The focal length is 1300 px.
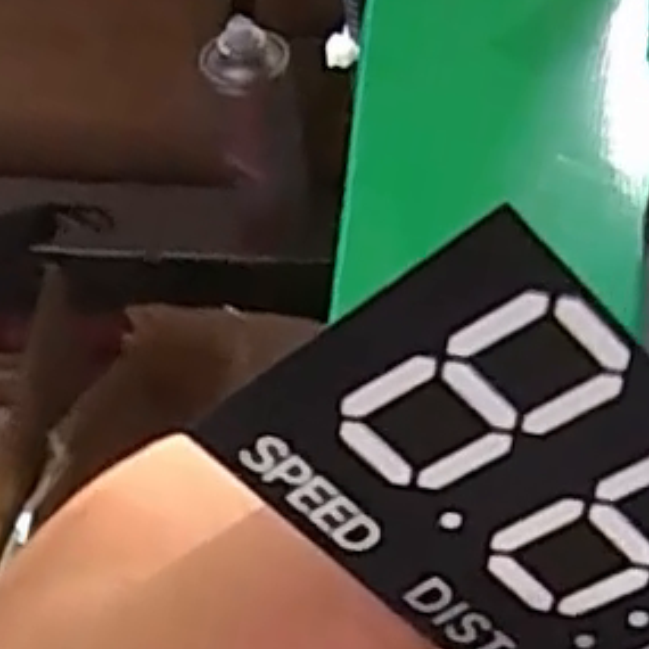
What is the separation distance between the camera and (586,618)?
105 millimetres

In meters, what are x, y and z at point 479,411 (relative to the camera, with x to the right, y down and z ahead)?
(0.011, 0.006, 0.094)

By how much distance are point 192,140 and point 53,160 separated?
132 millimetres

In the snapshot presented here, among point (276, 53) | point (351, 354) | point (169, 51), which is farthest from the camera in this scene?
point (169, 51)

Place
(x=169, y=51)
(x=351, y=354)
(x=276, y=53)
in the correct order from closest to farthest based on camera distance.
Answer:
(x=351, y=354) < (x=276, y=53) < (x=169, y=51)

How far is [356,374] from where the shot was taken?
93 mm

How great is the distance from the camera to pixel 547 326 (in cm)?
8.9

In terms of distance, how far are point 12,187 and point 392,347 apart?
43.61 inches

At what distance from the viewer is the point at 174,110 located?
110.3 centimetres

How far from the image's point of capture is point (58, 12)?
108.6 cm

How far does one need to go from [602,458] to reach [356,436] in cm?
1.8

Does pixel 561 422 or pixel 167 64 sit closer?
pixel 561 422

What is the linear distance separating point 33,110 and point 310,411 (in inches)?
42.66

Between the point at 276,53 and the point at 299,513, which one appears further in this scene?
the point at 276,53

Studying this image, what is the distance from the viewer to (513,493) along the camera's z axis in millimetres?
98

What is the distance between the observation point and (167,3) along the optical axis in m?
1.05

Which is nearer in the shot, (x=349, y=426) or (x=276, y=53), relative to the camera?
(x=349, y=426)

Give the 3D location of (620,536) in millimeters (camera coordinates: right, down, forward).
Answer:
(22, 16, 99)

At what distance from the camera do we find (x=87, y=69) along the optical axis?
110.8cm

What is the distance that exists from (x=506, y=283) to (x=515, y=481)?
18 millimetres

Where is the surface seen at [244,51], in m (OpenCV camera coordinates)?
(-0.057, -0.195, 0.929)

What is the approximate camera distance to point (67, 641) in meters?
0.12
